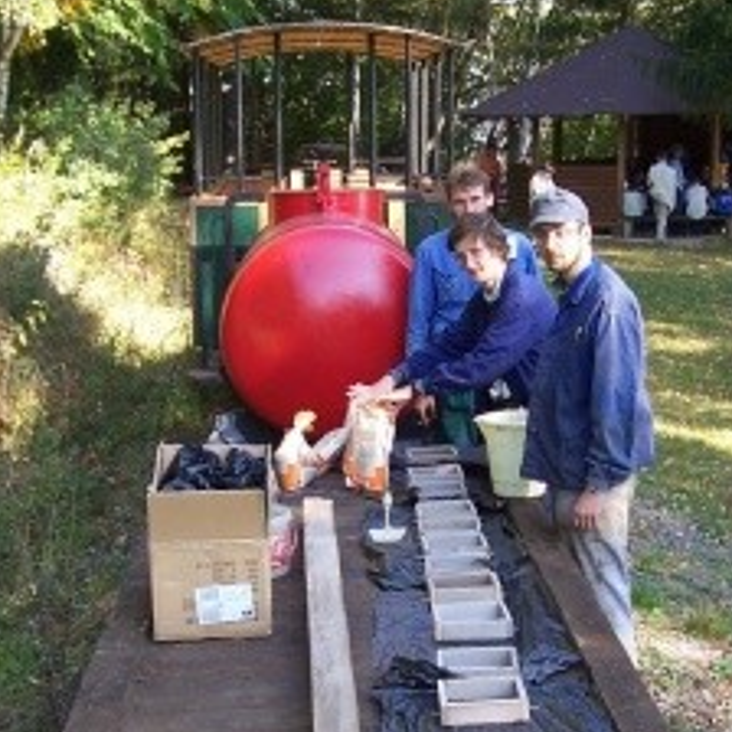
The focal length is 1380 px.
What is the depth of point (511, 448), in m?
5.484
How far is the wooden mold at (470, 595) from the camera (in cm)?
442.6
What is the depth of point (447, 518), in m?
5.219
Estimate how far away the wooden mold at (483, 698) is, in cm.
372.5
